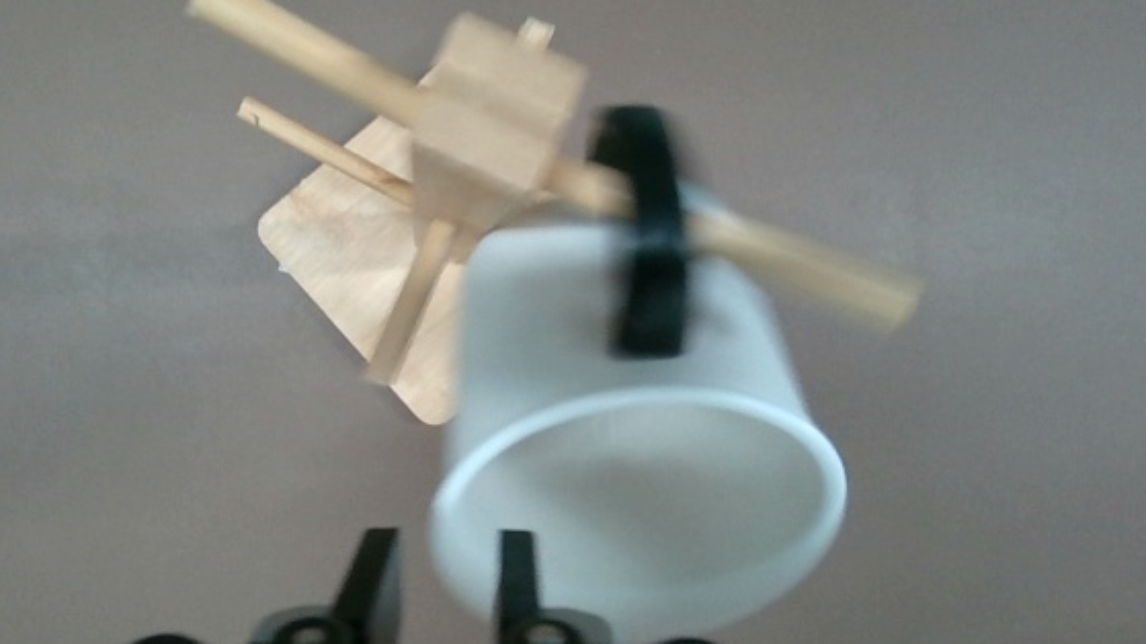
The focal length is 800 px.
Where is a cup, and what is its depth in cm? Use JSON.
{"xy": [675, 487], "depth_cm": 21.4}
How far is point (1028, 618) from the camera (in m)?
0.52
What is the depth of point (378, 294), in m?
0.47
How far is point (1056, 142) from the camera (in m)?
0.52
